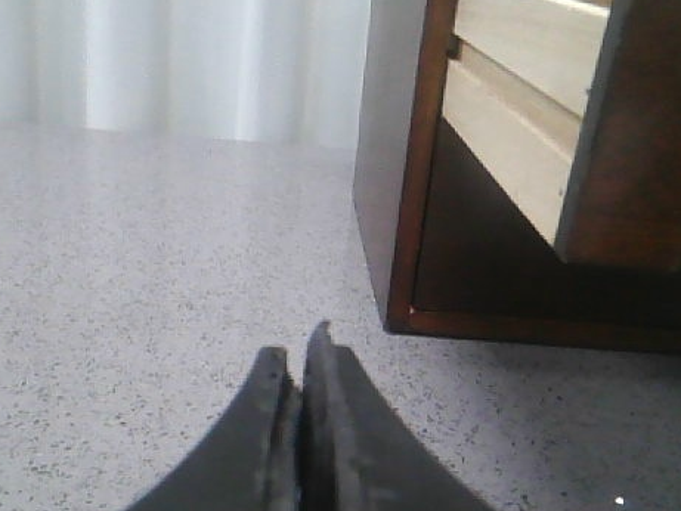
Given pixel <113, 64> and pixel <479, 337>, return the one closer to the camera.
Pixel <479, 337>, by the look of it.
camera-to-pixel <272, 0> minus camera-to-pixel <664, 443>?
0.414m behind.
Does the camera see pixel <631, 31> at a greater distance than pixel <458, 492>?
yes
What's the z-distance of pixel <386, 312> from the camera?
Its depth is about 0.372m.
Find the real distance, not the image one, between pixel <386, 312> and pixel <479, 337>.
0.049m or so.
